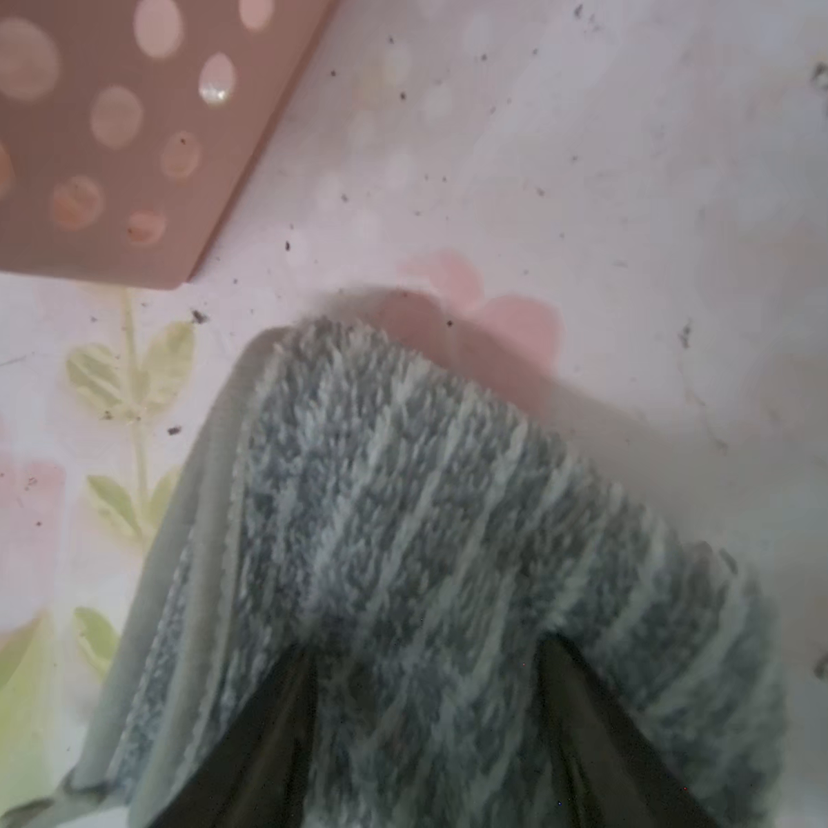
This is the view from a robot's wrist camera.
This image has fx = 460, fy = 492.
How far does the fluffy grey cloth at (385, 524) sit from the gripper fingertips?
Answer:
1.2 inches.
